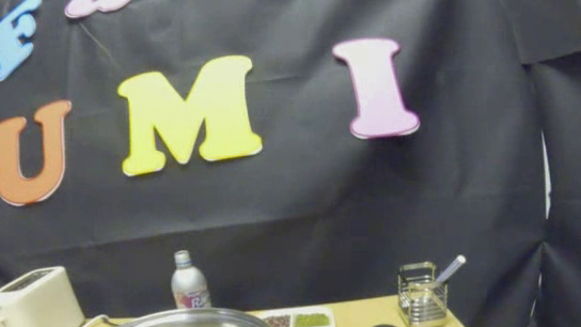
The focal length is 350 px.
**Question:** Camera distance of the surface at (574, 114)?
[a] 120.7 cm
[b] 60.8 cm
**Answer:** b

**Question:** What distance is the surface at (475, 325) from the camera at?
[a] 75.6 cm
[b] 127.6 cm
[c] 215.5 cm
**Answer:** a

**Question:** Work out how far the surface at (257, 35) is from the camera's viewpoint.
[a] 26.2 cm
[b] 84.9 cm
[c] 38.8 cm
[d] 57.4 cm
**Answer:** b

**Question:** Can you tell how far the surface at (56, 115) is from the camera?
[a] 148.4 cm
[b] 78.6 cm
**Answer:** b

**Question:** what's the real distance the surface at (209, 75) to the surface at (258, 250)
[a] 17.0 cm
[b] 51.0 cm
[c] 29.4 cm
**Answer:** b

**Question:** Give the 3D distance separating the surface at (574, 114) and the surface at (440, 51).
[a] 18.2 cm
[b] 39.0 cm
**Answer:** b

